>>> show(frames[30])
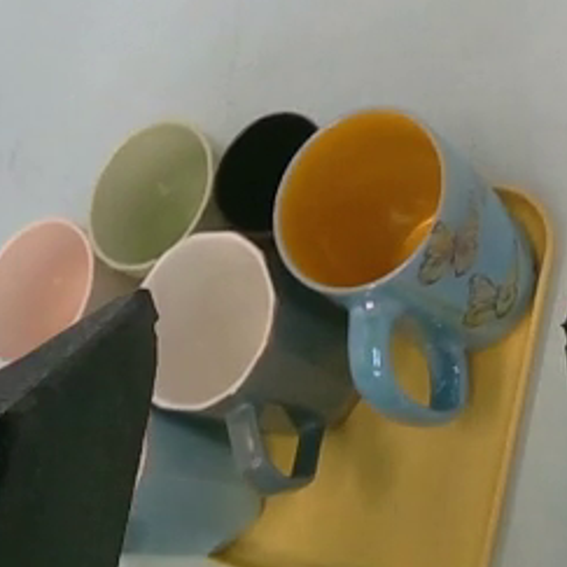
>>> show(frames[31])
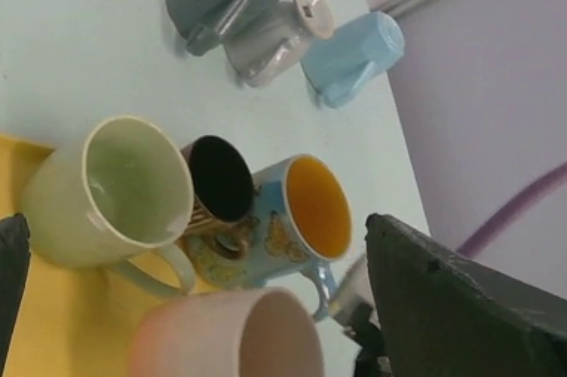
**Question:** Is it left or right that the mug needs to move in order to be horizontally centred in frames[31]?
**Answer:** Right.

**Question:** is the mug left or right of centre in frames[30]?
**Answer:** Right.

